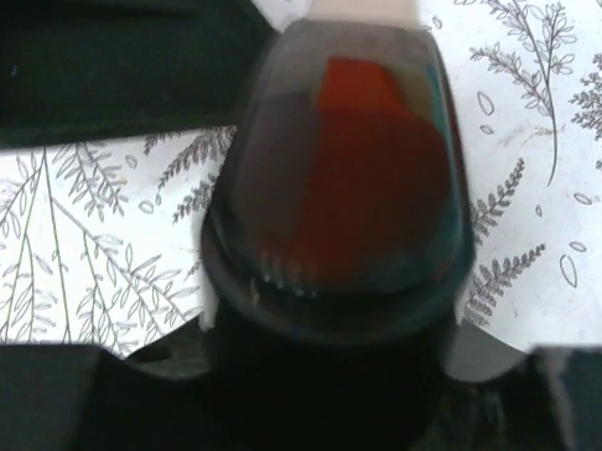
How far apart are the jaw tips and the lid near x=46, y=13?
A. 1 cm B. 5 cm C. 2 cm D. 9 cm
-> D. 9 cm
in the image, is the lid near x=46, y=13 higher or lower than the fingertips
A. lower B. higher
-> B. higher
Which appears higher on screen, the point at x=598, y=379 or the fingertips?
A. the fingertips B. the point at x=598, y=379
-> A. the fingertips
